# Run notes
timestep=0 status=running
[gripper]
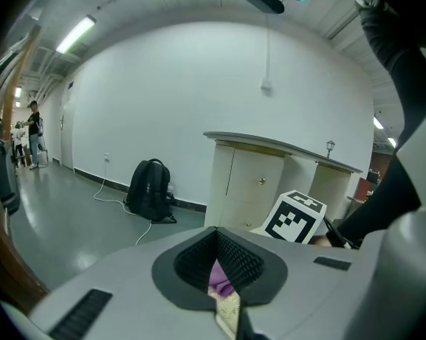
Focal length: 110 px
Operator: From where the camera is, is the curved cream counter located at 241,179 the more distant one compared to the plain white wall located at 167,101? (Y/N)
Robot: N
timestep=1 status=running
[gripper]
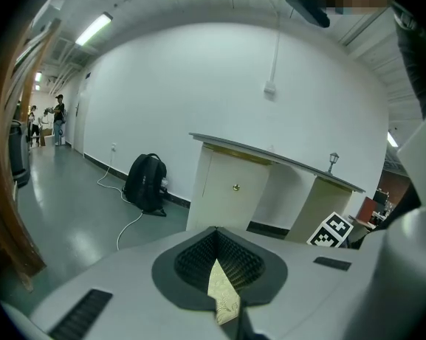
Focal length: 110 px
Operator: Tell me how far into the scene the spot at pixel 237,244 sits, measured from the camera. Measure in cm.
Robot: 7.5 centimetres
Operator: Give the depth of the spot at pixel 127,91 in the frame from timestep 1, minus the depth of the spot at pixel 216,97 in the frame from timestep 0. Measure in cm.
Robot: 18.5 centimetres
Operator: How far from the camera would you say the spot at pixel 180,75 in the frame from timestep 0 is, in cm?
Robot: 85.4 centimetres
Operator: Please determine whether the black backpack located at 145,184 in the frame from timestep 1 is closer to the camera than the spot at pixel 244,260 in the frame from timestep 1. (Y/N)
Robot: N
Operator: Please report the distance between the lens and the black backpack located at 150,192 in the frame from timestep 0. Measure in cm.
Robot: 87.3 centimetres
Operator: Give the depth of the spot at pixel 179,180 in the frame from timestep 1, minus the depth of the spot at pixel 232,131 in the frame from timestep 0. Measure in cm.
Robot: 18.0 centimetres
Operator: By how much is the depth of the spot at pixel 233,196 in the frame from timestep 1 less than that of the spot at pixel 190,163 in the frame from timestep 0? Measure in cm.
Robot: 56.6 centimetres
